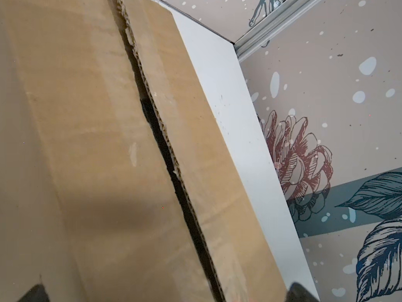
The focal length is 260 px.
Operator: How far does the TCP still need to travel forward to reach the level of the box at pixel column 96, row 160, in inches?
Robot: Approx. 1.7 in.
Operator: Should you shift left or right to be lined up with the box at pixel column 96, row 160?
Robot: I'd say left.
